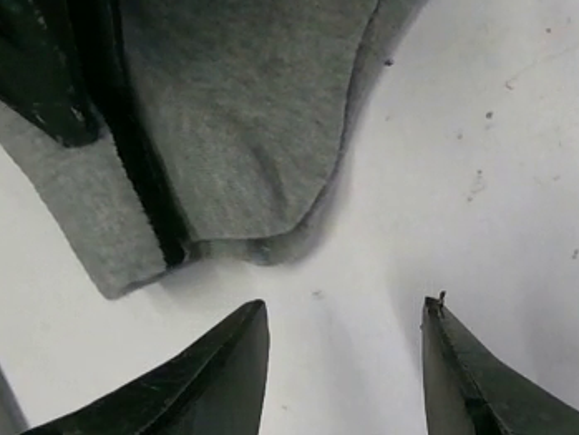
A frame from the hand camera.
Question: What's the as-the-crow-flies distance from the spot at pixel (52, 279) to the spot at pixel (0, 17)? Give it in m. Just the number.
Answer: 0.112

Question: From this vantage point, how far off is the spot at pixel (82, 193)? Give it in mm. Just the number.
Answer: 198

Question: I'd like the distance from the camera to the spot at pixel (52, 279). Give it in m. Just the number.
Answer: 0.246

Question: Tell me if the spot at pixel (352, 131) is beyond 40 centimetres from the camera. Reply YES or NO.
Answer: NO

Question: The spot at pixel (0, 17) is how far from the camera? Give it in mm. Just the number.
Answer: 159

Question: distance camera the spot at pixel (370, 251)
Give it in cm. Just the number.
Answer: 20.2

